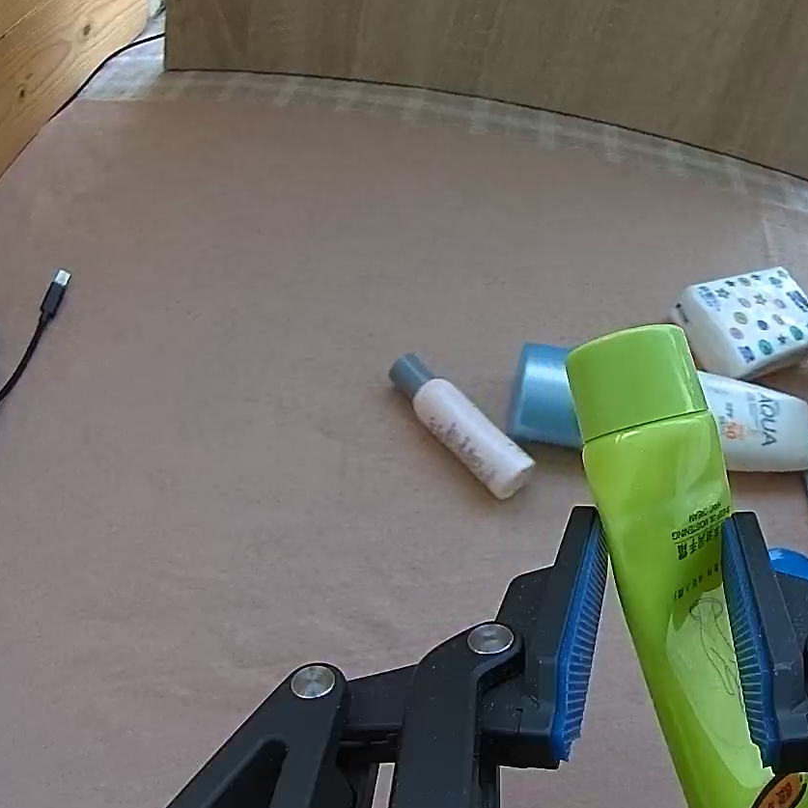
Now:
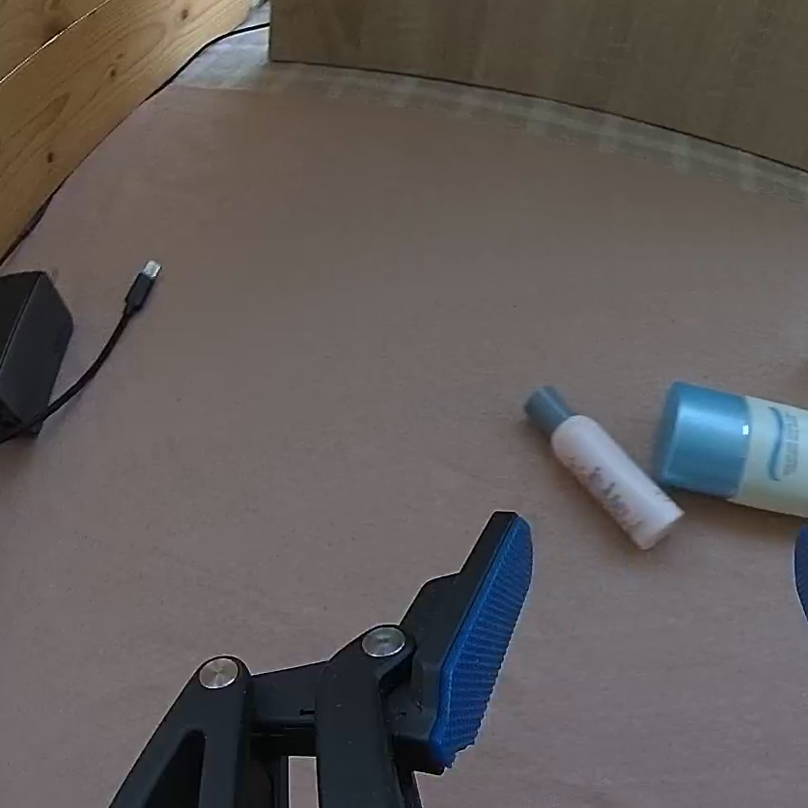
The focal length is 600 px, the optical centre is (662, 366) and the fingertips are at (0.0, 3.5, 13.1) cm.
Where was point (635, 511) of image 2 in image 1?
[489, 462]
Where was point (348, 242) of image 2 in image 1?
[236, 237]
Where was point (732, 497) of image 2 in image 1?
[582, 447]
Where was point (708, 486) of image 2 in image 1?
[558, 437]
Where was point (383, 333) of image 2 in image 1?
[267, 318]
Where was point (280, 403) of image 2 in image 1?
[179, 390]
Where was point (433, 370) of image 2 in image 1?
[311, 348]
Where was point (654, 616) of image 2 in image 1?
[514, 560]
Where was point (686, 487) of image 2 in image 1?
[538, 439]
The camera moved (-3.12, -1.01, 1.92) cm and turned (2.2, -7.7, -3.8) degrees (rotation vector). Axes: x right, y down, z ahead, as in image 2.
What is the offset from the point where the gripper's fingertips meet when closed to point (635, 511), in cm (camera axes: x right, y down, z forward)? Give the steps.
Same point in image 1: (489, 462)
Lens distortion: too large to triangulate
Estimated depth: about 22.3 cm
Right of the camera = (x - centre x) * depth / focal length = (635 - 662) * 22.3 / 600 = -1.0 cm
Down from the camera = (y - centre y) * depth / focal length = (511 - 366) * 22.3 / 600 = 5.4 cm
From the fingertips = (right, down, depth) - fingertips = (-1.0, 5.4, 22.3) - (0.0, 3.5, 13.1) = (-1.0, 1.9, 9.2) cm
If I closed now, would that point be between the fingertips? no
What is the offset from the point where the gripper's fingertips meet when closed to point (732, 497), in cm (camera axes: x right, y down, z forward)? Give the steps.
Same point in image 1: (582, 447)
Lens distortion: small
Corrected for the turn = (582, 447) rotated by (-2.2, 7.7, 3.8) degrees = (657, 467)
Disparity in x = 657 - 732 = -75 px
Pixels from centre = 657 - 662 = -5 px
Depth = (focal length * move right - pixels from centre * move ahead) / disparity = (600 * (-3.12) - (-5) * 1.92) / (-75) = (-1872 - (-9.6)) / (-75) = -1862.4 / (-75) = 24.8 cm
Right of the camera = (x - centre x) * depth / focal length = (732 - 662) * 24.8 / 600 = 2.9 cm
Down from the camera = (y - centre y) * depth / focal length = (497 - 366) * 24.8 / 600 = 5.4 cm
From the fingertips = (right, down, depth) - fingertips = (2.9, 5.4, 24.8) - (0.0, 3.5, 13.1) = (2.9, 1.9, 11.7) cm
If I closed now, would that point be between the fingertips? no
